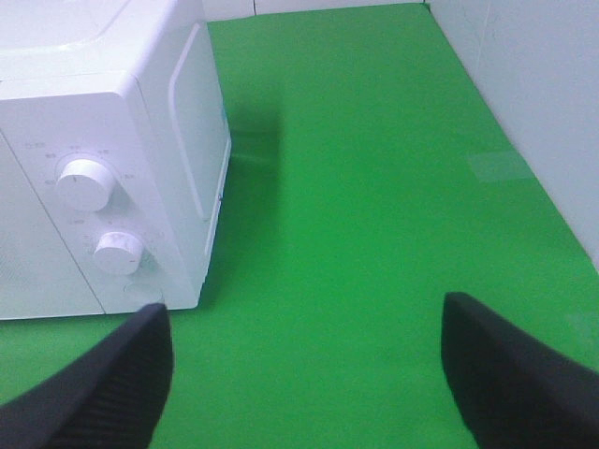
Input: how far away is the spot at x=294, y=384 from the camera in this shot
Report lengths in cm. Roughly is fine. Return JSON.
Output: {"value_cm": 40}
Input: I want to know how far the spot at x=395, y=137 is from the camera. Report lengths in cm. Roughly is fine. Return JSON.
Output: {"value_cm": 65}
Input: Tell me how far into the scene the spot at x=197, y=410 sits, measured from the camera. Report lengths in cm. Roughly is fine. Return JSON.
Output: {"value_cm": 39}
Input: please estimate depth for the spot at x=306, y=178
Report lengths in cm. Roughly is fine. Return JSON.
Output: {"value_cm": 59}
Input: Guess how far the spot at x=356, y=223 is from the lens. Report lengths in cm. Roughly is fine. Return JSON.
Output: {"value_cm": 53}
